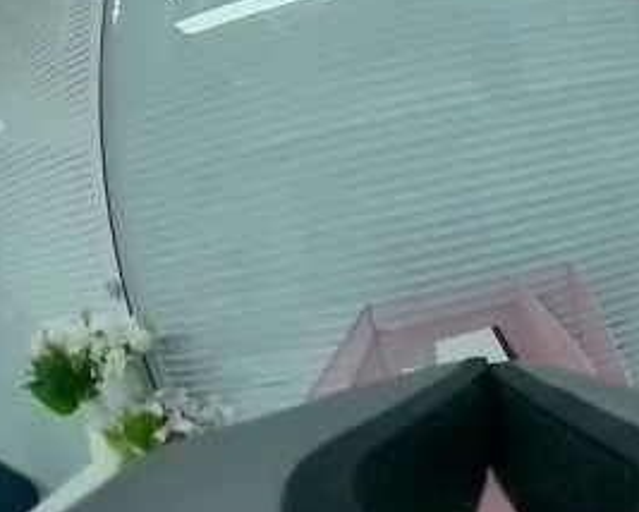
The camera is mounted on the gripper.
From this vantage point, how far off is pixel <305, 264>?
62.0 cm
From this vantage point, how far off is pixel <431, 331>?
53.6 cm
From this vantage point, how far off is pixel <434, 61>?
50.5 cm
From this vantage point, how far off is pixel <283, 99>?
59.4 cm
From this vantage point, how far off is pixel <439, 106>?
51.3 cm
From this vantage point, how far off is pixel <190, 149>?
66.1 cm
